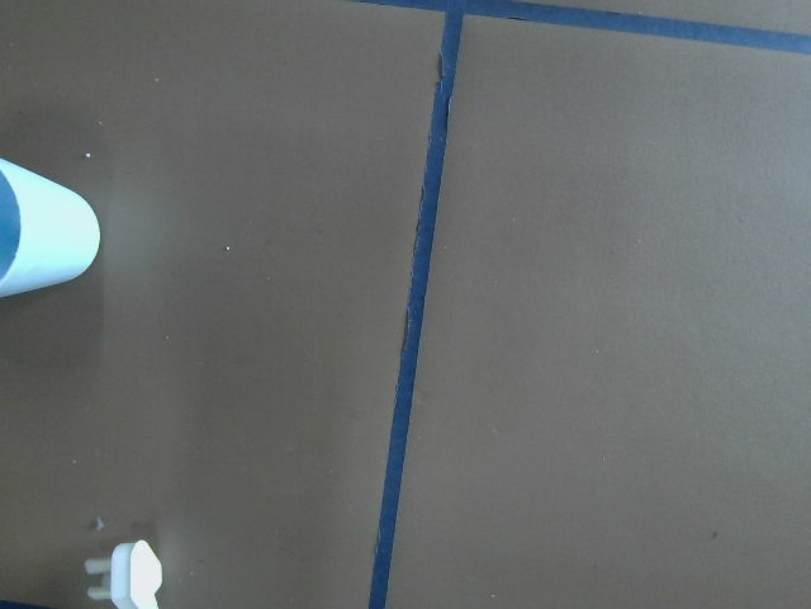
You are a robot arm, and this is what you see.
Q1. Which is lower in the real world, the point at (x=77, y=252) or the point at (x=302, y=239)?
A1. the point at (x=302, y=239)

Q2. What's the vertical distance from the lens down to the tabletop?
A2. 34.4 cm

